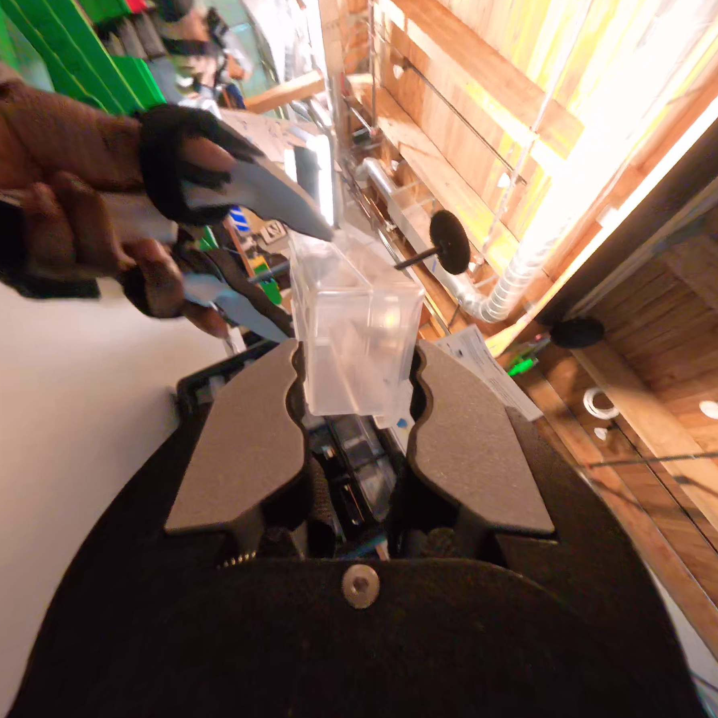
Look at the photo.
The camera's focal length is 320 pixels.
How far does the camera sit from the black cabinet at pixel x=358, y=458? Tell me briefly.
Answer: Somewhere near 349 mm.
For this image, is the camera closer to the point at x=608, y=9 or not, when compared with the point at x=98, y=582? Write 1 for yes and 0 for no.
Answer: 0
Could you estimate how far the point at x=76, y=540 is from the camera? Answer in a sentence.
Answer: The point at x=76, y=540 sits about 196 mm away.
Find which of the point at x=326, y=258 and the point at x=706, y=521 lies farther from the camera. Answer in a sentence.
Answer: It would be the point at x=706, y=521.
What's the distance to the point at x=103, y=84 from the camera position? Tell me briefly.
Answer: 442 mm.
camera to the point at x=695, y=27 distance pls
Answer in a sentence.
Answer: The depth is 1228 mm.
